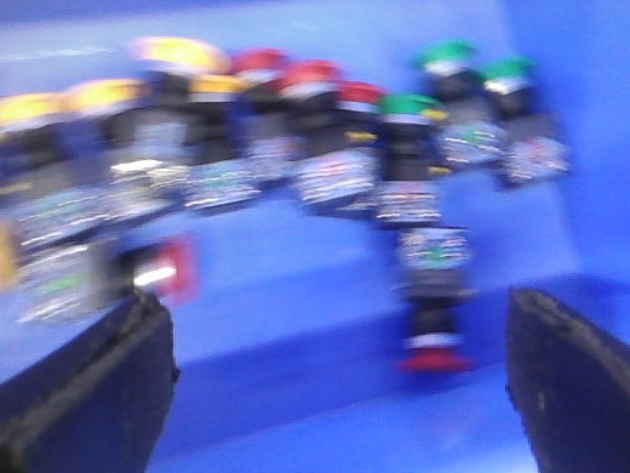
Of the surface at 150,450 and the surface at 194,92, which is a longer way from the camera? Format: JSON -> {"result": "surface at 194,92"}
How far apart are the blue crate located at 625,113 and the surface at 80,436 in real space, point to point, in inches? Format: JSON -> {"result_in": 12}
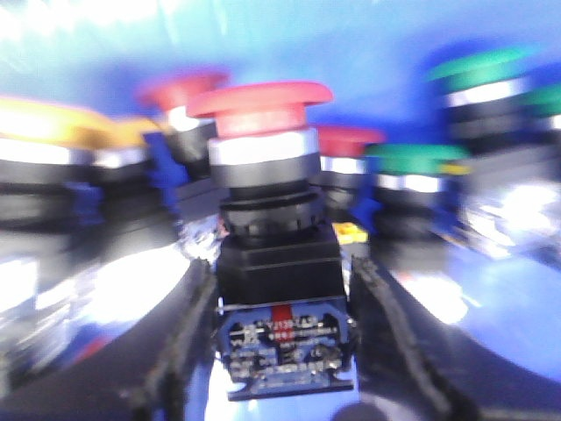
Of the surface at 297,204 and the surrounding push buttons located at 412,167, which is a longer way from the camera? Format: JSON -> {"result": "surrounding push buttons located at 412,167"}
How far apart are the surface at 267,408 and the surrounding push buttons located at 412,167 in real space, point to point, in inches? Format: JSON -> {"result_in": 5}
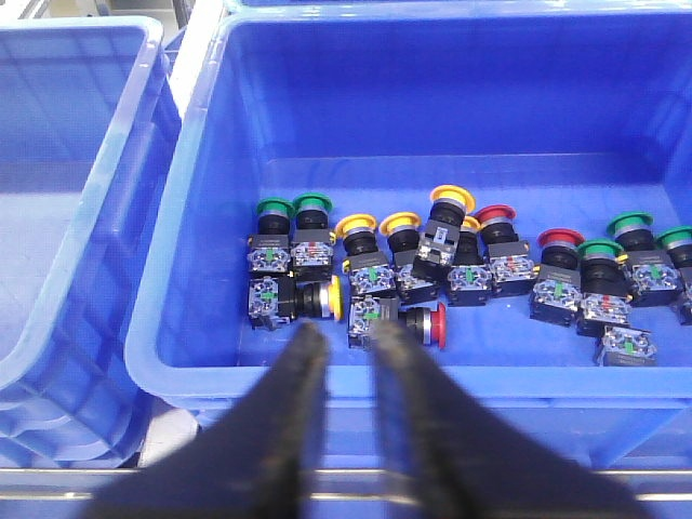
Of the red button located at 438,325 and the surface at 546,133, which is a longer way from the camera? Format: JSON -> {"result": "surface at 546,133"}
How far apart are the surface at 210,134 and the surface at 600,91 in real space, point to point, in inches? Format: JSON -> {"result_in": 14}
